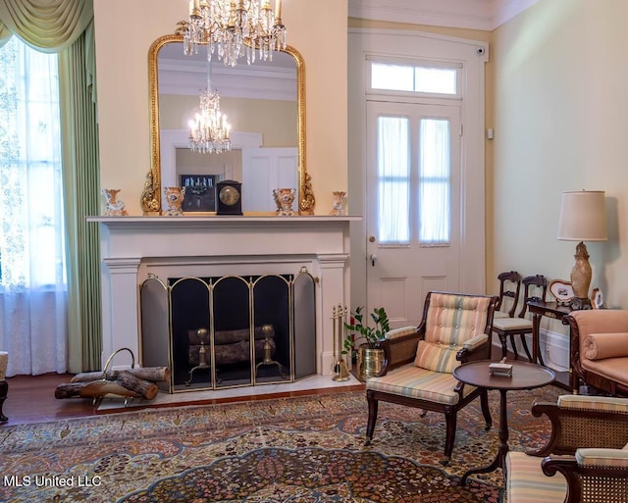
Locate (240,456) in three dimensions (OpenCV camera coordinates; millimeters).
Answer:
(-417, 1169, 2822)

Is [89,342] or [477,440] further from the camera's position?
[89,342]

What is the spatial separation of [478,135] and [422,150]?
664mm

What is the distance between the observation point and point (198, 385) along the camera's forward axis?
158 inches

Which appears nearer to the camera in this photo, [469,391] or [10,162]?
[469,391]

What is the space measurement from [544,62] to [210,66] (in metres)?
2.99

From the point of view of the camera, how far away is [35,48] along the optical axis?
13.6 ft

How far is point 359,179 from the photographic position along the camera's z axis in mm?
4961

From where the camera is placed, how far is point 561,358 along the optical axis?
4.33 meters

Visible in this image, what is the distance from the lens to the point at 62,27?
164 inches

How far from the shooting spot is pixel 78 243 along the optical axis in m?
4.40

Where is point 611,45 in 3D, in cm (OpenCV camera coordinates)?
(229, -159, 381)

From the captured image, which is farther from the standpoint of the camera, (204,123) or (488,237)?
(488,237)

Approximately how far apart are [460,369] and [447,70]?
364cm

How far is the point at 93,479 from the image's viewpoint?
8.49 feet

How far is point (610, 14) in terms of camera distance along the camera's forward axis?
381 centimetres

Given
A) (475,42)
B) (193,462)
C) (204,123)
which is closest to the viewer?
(193,462)

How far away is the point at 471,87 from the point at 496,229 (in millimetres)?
1531

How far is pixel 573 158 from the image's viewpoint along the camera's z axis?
4.20m

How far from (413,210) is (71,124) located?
3.34 meters

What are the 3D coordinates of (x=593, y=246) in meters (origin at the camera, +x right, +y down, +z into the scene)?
(2.26, -0.04, 4.01)

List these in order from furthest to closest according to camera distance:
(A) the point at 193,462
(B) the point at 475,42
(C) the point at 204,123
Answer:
(B) the point at 475,42
(C) the point at 204,123
(A) the point at 193,462

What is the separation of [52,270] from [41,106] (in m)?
1.45
